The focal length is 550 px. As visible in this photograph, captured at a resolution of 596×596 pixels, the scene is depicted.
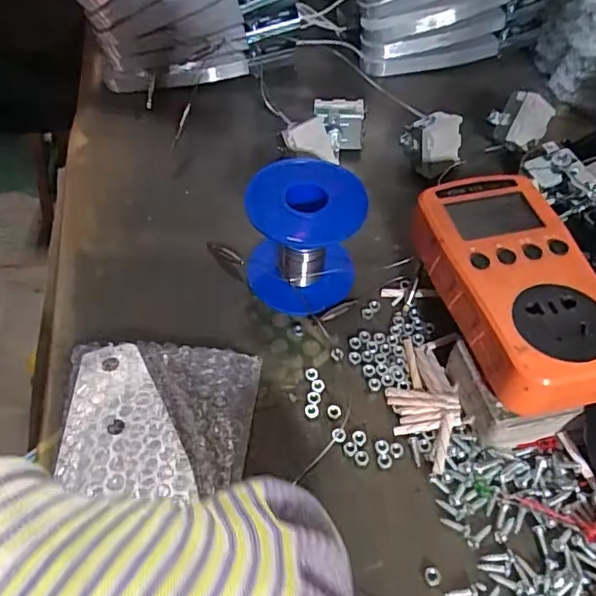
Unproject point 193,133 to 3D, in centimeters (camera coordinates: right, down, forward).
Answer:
(-8.1, -12.8, 42.9)

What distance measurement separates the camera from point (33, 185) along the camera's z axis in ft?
4.771

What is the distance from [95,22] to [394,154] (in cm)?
24.3

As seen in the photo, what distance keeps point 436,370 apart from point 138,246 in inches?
8.00

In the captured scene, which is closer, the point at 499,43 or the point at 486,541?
the point at 486,541

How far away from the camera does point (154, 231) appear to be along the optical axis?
36.6cm

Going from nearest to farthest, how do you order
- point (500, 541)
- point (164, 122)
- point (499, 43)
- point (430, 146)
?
point (500, 541) → point (430, 146) → point (164, 122) → point (499, 43)

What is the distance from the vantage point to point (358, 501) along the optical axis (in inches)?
10.32

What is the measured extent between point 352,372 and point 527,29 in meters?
0.365

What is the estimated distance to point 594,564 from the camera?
0.243 metres

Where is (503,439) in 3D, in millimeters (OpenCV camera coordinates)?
(97, 67, 260)

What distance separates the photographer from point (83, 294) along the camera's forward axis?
1.093 ft

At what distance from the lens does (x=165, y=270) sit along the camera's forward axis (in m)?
0.351

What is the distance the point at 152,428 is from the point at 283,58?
33.9cm

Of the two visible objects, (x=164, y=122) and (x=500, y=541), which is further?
(x=164, y=122)

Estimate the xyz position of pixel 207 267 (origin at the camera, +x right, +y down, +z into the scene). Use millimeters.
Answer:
(-58, -20, 351)

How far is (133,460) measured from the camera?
0.249 metres

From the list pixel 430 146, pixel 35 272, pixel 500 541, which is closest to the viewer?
pixel 500 541

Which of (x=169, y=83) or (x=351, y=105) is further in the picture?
(x=169, y=83)

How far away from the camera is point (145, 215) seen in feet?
1.221

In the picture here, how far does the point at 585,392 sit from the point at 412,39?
344 millimetres

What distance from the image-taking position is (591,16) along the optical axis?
410mm

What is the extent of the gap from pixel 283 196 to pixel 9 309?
114.3 cm
